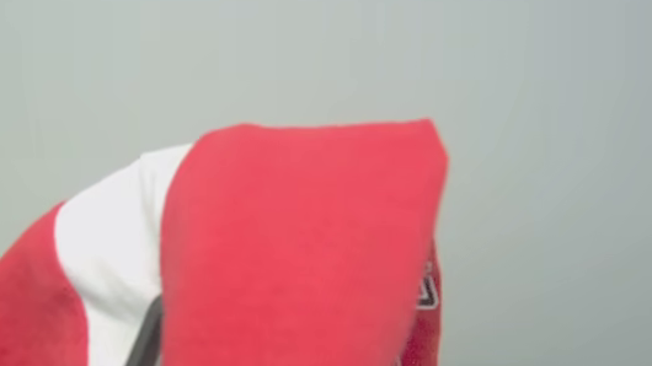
true distance pixel x=340, y=107 to pixel x=535, y=166 ... 17.1 centimeters
est. distance pixel x=522, y=75 to pixel x=604, y=31 ... 6.2 centimeters
range to pixel x=535, y=166 ... 54.7 centimeters
viewer distance to pixel x=522, y=75 ... 52.5 centimeters
pixel x=340, y=107 z distance from camera ... 55.5 centimeters
